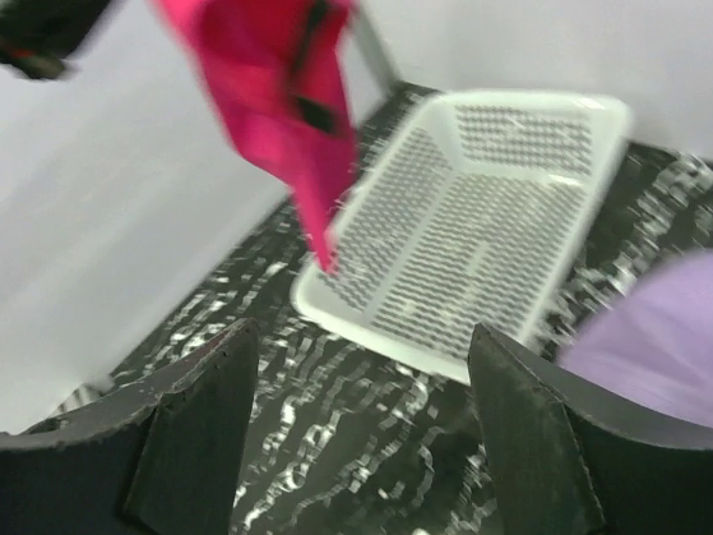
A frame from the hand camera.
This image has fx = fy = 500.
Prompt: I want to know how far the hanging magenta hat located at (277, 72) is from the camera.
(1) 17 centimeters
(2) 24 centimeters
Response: 2

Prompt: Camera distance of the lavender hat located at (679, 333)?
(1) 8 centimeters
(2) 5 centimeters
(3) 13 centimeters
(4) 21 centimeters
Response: 4

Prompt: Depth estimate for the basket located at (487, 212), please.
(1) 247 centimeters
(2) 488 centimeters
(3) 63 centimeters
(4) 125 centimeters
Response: 3

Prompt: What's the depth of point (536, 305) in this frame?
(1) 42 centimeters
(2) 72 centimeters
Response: 1

